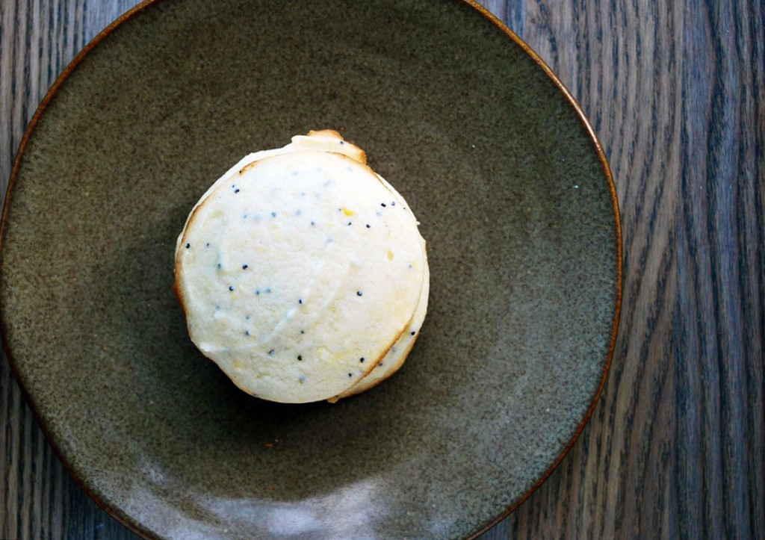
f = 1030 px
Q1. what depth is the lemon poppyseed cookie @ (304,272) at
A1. 29.6 centimetres.

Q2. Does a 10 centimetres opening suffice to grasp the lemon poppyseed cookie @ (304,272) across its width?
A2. Yes.

